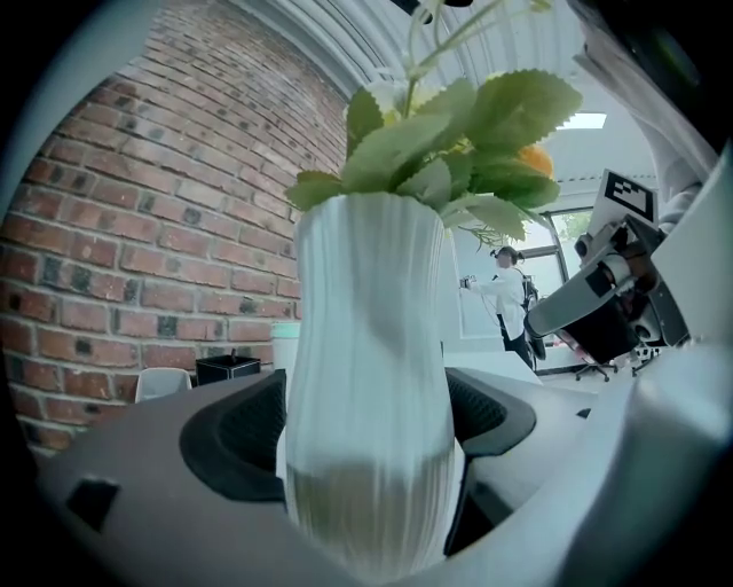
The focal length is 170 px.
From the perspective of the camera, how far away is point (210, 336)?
0.286 metres

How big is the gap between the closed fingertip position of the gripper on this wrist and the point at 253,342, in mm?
390

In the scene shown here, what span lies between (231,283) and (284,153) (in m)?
0.479

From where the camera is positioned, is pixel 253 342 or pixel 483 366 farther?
pixel 483 366

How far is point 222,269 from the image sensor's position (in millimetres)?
323

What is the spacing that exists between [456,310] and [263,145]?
1.693m

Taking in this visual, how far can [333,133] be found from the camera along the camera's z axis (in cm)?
70.6

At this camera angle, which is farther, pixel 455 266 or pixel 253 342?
pixel 455 266

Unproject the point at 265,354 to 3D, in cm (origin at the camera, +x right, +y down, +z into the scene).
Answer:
(-26.0, 16.0, 38.7)

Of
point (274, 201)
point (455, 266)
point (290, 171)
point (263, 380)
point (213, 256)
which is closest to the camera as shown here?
point (263, 380)

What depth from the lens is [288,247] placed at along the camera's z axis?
1.571ft

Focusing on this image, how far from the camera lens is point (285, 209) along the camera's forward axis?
0.476 metres

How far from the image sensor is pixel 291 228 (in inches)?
19.43

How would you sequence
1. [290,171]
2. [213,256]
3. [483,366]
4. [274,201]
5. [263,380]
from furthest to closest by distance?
1. [483,366]
2. [290,171]
3. [274,201]
4. [213,256]
5. [263,380]

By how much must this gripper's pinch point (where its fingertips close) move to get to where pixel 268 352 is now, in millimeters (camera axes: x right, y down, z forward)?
(-262, 102, 284)

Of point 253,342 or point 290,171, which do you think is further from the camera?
point 290,171

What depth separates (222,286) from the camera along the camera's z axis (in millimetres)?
321

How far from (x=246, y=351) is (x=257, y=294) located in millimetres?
142

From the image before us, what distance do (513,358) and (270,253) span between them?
3.323 feet

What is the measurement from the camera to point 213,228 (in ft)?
1.000

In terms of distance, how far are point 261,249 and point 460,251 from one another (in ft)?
8.719

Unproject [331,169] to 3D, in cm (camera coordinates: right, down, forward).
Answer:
(-16.4, -55.3, 67.7)

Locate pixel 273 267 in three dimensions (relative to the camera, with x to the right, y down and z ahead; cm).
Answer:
(-25.8, -6.6, 43.4)

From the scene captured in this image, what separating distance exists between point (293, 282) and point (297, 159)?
0.457 m

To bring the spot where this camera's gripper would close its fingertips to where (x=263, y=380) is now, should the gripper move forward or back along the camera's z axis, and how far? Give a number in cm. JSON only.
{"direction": "back", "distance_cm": 2.8}

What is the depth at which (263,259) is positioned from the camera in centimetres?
41.4

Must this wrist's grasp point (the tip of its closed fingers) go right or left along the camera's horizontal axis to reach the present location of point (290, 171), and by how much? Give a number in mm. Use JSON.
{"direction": "left", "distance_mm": 272}
